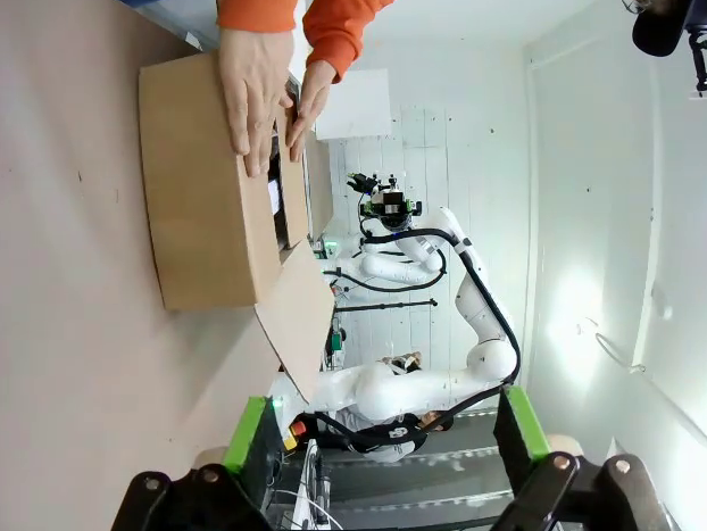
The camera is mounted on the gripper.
[request] Which one's nearer, pixel 633,332 or pixel 176,93?
Options: pixel 633,332 | pixel 176,93
[reply] pixel 176,93
[request] How far would I have to move to get from pixel 621,256 to pixel 244,500 in a straight line?
Options: 259.5 cm | 73.7 cm | 138.3 cm
[reply] 259.5 cm
[request] Which one is closer up, pixel 621,256 or pixel 546,158?
Options: pixel 621,256 | pixel 546,158
[reply] pixel 621,256
[request] Quick one: pixel 244,500 nearer the lens than pixel 135,400?
Options: Yes | No
[reply] Yes
[request] Find the depth of pixel 84,482.
Options: 11.8 cm | 22.8 cm
[reply] 22.8 cm
[request] how far apart pixel 135,400 and pixel 633,332
Options: 250.1 cm | 113.8 cm
[reply] 250.1 cm
[request] What's the length of the vector from pixel 84,482 to pixel 176,93?
Options: 72.6 cm | 33.8 cm
[reply] 33.8 cm
